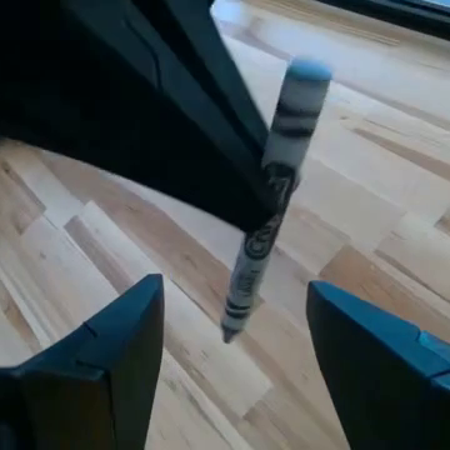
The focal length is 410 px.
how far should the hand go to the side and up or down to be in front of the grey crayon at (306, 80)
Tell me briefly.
Roughly 0.008 m right and 0.054 m up.

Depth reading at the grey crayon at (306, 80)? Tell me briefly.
Close to 0.074 m.

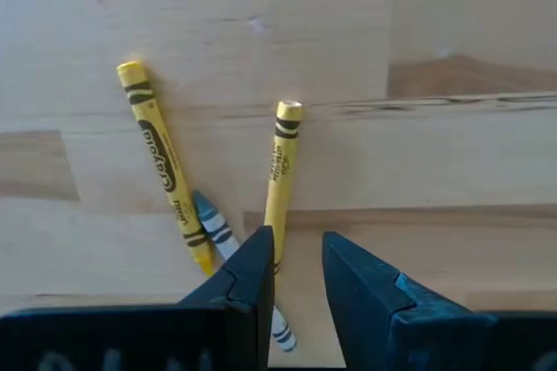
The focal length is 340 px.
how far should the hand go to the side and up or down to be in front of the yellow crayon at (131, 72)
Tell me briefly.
Roughly 0.061 m left and 0.052 m up.

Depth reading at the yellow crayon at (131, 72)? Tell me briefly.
Close to 0.116 m.

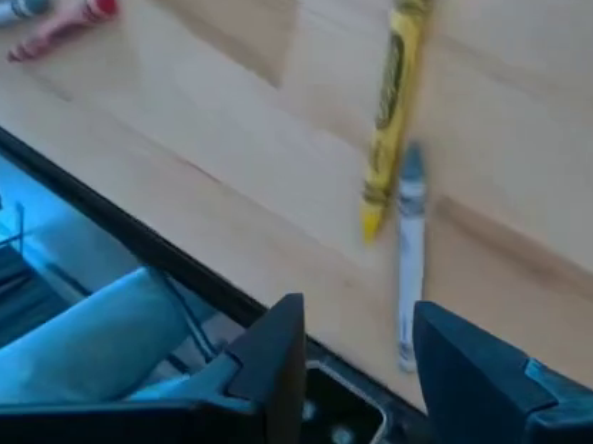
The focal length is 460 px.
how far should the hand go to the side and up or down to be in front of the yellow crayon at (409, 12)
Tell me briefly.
Roughly 0.013 m right and 0.070 m up.

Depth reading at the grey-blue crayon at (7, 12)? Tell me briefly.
Close to 0.225 m.

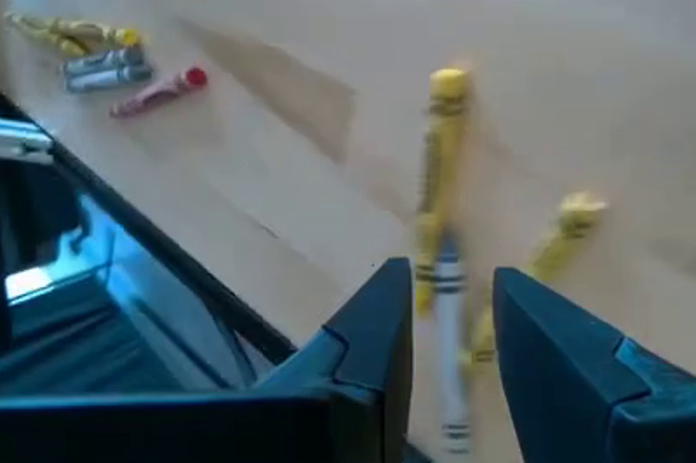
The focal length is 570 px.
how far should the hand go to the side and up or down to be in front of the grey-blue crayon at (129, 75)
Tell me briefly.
Roughly 0.158 m left and 0.009 m up.

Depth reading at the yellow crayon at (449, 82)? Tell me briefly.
Close to 0.178 m.

